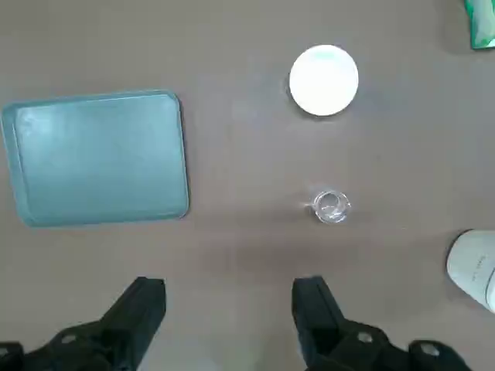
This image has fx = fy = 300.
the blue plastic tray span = 0.356 metres
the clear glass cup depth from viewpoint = 0.591 metres
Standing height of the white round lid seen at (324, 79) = 0.039 metres
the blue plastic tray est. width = 0.249 metres
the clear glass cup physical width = 0.070 metres
